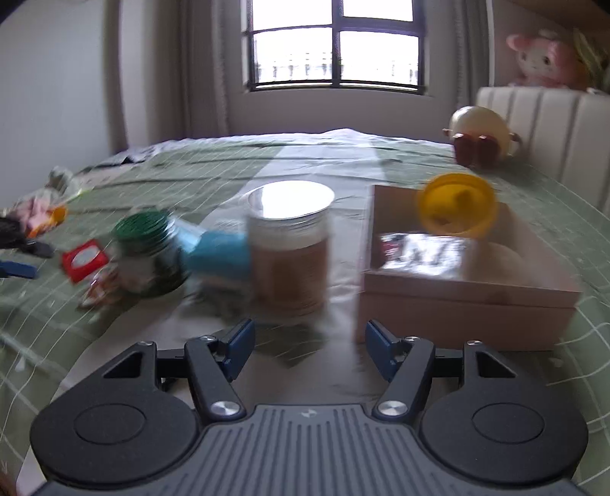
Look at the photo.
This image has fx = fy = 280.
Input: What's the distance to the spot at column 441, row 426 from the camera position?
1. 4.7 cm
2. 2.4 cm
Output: 1
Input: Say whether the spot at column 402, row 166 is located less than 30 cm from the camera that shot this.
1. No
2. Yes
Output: 1
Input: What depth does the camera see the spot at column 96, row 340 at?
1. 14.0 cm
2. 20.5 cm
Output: 2
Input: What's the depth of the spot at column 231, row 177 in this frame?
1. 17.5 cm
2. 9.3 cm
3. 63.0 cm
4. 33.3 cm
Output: 3
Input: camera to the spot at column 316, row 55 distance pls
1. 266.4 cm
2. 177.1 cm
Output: 2
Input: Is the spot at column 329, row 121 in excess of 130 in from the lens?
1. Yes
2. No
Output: 2
